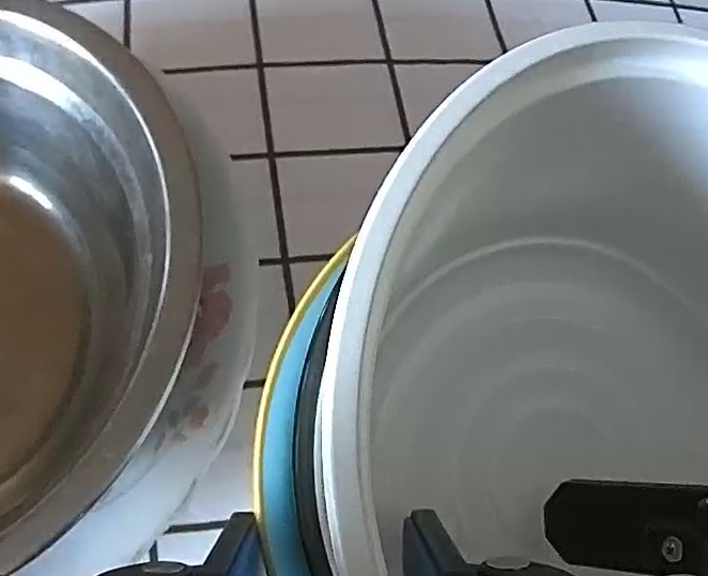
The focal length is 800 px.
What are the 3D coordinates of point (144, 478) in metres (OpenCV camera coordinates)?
(-0.046, 0.041, 0.167)

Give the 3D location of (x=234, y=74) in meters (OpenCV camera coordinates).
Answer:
(-0.042, -0.076, 0.276)

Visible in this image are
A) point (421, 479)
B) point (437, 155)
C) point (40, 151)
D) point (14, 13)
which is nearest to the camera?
point (437, 155)

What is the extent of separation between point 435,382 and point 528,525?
3.8 centimetres

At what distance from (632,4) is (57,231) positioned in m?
0.260

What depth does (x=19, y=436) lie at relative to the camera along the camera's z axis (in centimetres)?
20.4

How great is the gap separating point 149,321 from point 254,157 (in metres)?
0.102

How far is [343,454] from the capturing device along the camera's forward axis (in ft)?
0.318

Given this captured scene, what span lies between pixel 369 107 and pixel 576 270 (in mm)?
129

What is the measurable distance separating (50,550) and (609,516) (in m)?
0.114

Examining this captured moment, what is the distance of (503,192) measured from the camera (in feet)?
0.492

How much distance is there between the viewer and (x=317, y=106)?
27.5cm

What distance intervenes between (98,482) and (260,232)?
0.114 metres

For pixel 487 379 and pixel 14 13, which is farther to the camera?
pixel 14 13

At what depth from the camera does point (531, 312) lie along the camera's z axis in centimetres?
17.0

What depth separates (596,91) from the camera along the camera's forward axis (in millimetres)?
133

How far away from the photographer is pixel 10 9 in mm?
198

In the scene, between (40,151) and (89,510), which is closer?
(89,510)

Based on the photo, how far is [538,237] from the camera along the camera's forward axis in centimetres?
16.6

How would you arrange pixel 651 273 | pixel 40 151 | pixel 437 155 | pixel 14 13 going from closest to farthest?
1. pixel 437 155
2. pixel 651 273
3. pixel 14 13
4. pixel 40 151

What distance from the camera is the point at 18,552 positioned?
5.71 inches

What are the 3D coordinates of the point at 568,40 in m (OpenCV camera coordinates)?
(0.034, -0.040, 0.121)
